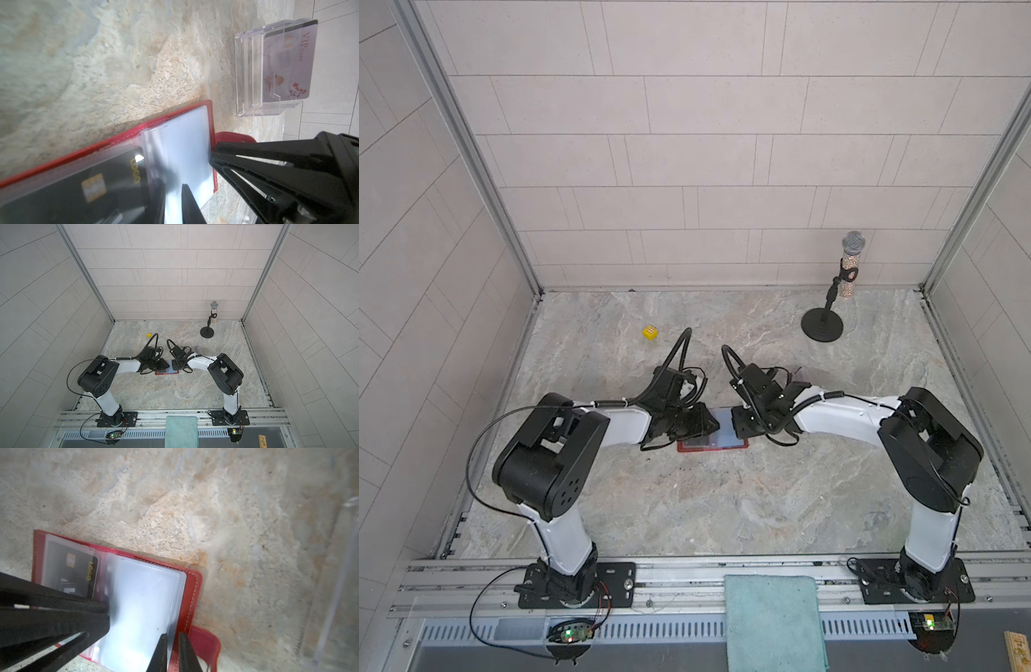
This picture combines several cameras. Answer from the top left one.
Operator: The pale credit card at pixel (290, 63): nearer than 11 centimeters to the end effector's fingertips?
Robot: No.
